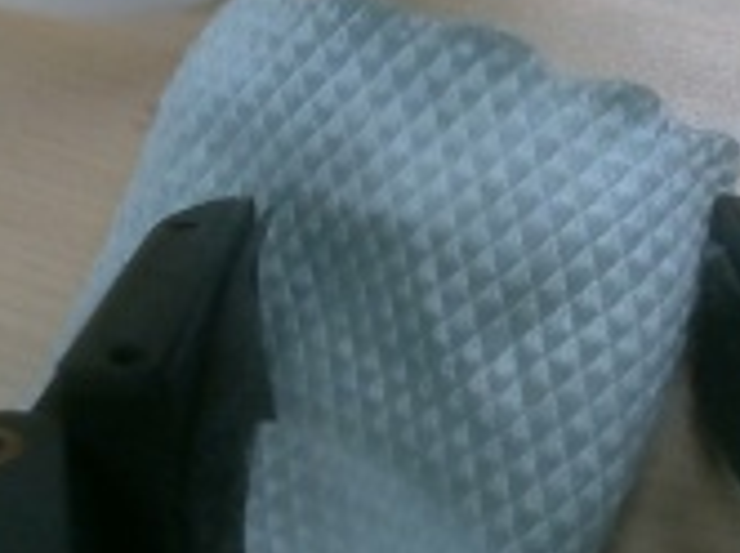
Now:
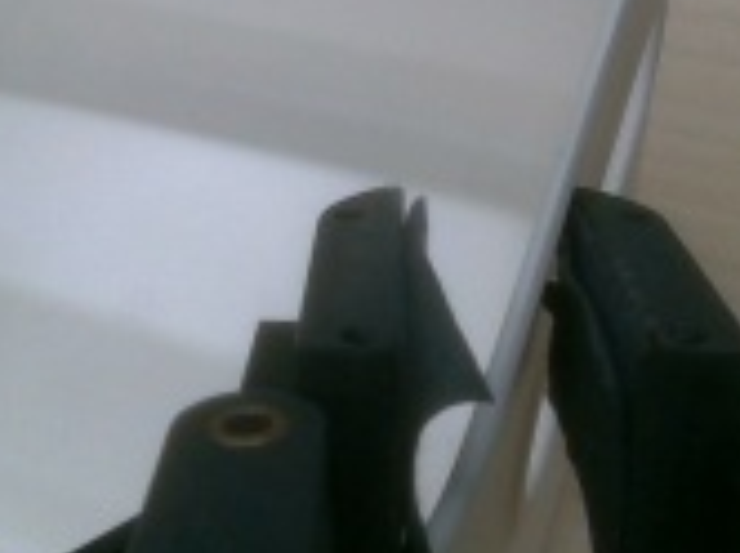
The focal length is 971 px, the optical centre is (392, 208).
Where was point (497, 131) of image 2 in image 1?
out of view
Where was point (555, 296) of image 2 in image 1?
on the gripper
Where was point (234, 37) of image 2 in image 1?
out of view
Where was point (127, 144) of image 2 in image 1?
out of view
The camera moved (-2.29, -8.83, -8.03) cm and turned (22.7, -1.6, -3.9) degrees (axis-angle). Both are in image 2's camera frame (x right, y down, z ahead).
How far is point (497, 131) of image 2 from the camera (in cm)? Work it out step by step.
Same point in image 1: out of view, so can't triangulate
Estimated depth: about 26.5 cm
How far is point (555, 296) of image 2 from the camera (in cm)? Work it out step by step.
Same point in image 1: it moves with the camera, so can't triangulate
Estimated depth: about 9.4 cm
